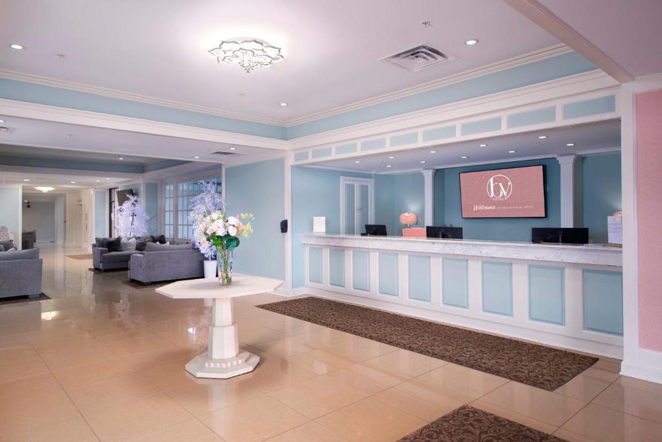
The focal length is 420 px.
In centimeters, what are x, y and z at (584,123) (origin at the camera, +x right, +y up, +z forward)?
(234, 90, 388)

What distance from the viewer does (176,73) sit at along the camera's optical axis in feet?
15.4

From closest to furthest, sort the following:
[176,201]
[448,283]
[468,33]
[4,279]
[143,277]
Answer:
1. [468,33]
2. [448,283]
3. [4,279]
4. [143,277]
5. [176,201]

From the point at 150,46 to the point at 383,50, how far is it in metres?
2.20

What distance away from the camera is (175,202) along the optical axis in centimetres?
1199

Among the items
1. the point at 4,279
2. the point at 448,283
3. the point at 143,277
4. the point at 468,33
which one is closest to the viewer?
the point at 468,33

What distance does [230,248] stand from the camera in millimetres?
3793

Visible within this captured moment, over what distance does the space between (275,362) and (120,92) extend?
3.90 meters

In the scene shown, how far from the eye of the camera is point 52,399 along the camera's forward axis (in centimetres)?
305

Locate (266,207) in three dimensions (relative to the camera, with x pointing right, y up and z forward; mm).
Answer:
(-1158, 244, 7590)

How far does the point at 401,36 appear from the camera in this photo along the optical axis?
12.5 ft

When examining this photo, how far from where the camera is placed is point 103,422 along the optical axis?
8.88 feet

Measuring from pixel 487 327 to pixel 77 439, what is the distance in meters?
4.04

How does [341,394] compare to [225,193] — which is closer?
[341,394]

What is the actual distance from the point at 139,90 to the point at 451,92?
3.83m

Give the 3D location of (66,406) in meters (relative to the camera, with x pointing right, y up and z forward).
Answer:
(-1.84, -1.29, 2.94)

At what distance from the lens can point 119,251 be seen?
10852 millimetres

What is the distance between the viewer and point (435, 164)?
8.36 metres

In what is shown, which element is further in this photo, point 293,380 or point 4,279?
point 4,279

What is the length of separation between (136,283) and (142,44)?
575cm

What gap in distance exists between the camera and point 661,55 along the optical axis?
2.95 meters

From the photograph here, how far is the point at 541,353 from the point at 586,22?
2.95 metres

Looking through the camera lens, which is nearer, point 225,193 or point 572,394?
point 572,394
